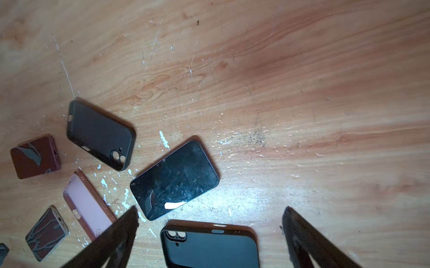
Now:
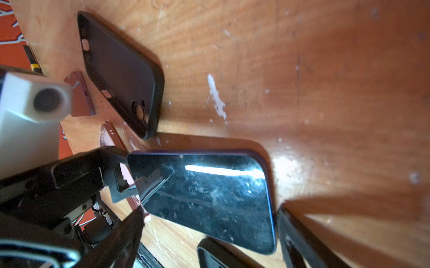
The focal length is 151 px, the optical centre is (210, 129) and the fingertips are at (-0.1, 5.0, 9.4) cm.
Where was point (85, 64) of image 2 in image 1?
[67, 131]
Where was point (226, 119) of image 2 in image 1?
[169, 148]
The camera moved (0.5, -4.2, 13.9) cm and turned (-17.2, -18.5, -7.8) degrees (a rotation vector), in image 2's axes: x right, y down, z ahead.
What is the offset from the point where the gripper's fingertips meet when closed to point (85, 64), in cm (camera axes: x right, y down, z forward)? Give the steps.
Same point in image 1: (67, 131)
Lens distortion: small
Corrected for the turn = (67, 131) rotated by (17.2, 18.5, 7.8) degrees = (139, 75)
Disparity in x = 139 − 85 = 54 px
Pixels from centre = 139 − 210 = -71 px
Depth = (focal length × move right − pixels from centre × move ahead) / disparity = (151 × 0.5 − (-71) × 13.9) / 54 = (75.5 − (-986.9)) / 54 = 1062.4 / 54 = 19.7 cm
Right of the camera ≈ -16.3 cm
Down from the camera ≈ -7.9 cm
Offset = (right, down, depth) − fingertips = (-16.3, -7.9, 19.7) − (-0.1, 5.0, 9.4) = (-16.2, -12.9, 10.3) cm
Would closing now pinch that exact spot? no
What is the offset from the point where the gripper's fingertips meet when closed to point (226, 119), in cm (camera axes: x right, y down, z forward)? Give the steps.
Same point in image 1: (169, 148)
Lens distortion: small, but non-square pixels can throw off triangulation
Depth ≈ 10.0 cm
Right of the camera = (x − centre x) × depth / focal length = (226 − 210) × 10.0 / 151 = 1.1 cm
Down from the camera = (y − centre y) × depth / focal length = (119 − 129) × 10.0 / 151 = -0.7 cm
Offset = (right, down, depth) − fingertips = (1.1, -0.7, 10.0) − (-0.1, 5.0, 9.4) = (1.2, -5.7, 0.6) cm
Would closing now pinch that exact spot? no
